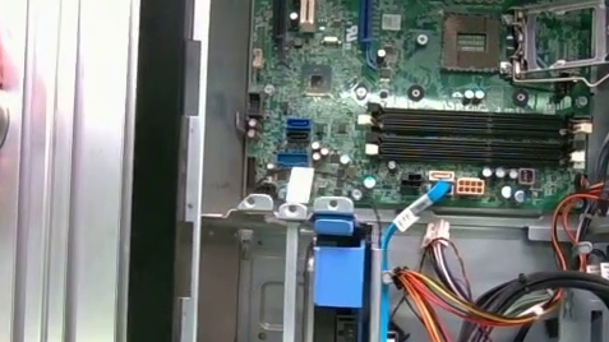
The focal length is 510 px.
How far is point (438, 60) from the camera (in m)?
0.359
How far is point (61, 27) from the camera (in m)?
0.380
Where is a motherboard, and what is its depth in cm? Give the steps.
Pixel: (387, 40)
Opposite edges: (251, 63), (567, 73)
Span in the image = sqrt((567 - 251)^2 + (73 - 63)^2) = 316 px
Physical span ≈ 22.2 cm
Distance from the camera = focal length * physical span / span in the image = 510 * 22.2 / 316 = 35.8 cm
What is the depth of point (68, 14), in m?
0.380
